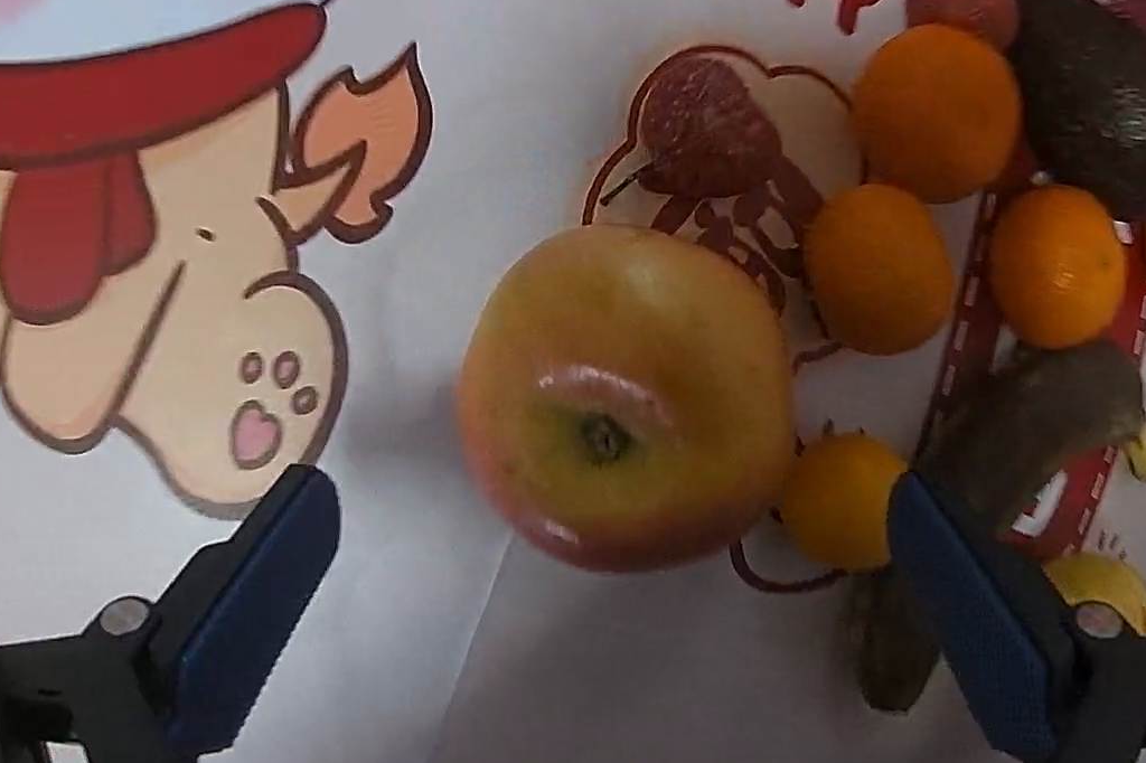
Input: narrower than 8 centimetres, the red-yellow apple? Reply YES or NO.
Output: YES.
Input: Tell me how far it is between the avocado at [1111, 111] and the red-yellow apple at [626, 369]. Measure in centimetres. Answer in a sentence.
Output: My estimate is 15.2 centimetres.
Input: Camera-to-avocado at [1111, 111] range in centimetres? Tell me briefly.
Output: About 14.6 centimetres from the camera.
